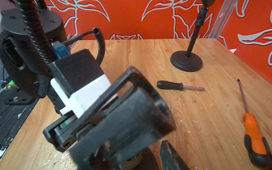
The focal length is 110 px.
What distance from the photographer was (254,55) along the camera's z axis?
457 millimetres

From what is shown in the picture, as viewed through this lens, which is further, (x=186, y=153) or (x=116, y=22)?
(x=116, y=22)

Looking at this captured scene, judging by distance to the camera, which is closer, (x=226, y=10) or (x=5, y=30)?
(x=5, y=30)

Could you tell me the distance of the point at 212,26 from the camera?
616 mm

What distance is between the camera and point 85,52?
9.6 cm

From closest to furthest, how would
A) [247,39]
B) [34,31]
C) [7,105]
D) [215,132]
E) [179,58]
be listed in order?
[34,31]
[215,132]
[7,105]
[179,58]
[247,39]

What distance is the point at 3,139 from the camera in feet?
0.800

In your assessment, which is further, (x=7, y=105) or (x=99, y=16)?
(x=99, y=16)

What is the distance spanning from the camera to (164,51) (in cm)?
50.7

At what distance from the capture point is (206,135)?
0.866ft

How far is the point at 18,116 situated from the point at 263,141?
54.2 cm

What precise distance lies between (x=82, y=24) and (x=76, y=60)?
58.6cm

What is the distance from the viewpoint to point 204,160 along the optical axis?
23.2cm

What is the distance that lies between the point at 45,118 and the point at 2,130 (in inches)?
3.58

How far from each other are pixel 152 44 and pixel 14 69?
1.668 feet

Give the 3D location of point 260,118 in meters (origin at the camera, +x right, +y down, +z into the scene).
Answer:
(0.310, 0.079, 0.296)

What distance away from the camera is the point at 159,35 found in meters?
0.630

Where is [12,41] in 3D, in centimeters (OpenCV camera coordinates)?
(-13.4, -4.4, 11.9)

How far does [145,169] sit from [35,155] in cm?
21.9

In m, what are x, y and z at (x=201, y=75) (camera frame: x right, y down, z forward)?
(0.226, -0.031, 0.403)

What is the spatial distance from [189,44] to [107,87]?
0.400 meters

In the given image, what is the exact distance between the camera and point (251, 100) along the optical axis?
1.099ft

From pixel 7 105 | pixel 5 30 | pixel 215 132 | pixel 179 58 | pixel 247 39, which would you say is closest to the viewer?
pixel 5 30
